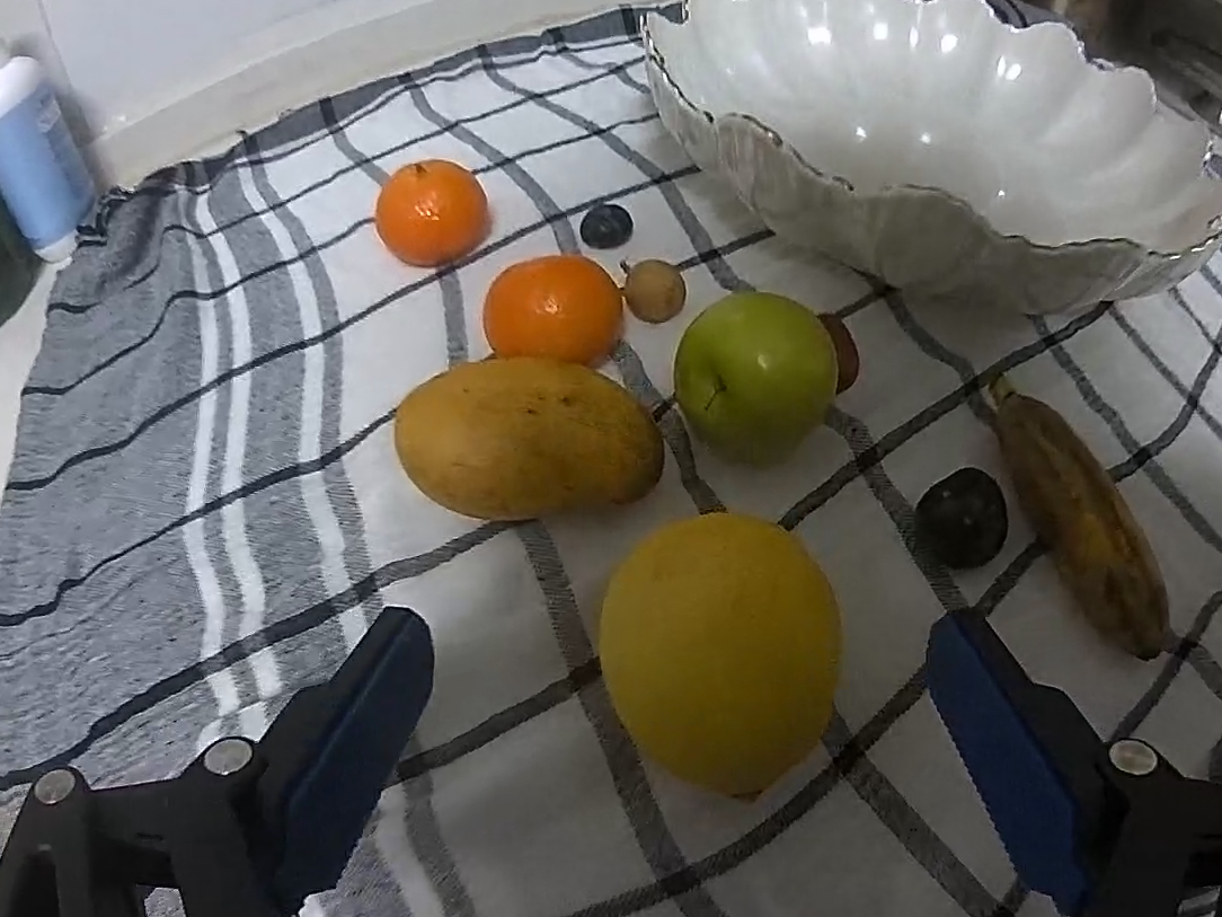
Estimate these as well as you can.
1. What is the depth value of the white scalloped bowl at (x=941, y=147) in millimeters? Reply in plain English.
The depth is 339 mm.
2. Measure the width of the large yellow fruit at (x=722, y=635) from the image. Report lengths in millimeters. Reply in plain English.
I'd put it at 51 mm.
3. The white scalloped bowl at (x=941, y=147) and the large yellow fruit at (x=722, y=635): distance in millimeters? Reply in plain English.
Around 312 mm, point to point.
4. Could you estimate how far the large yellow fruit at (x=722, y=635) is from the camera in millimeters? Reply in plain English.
135 mm or so.
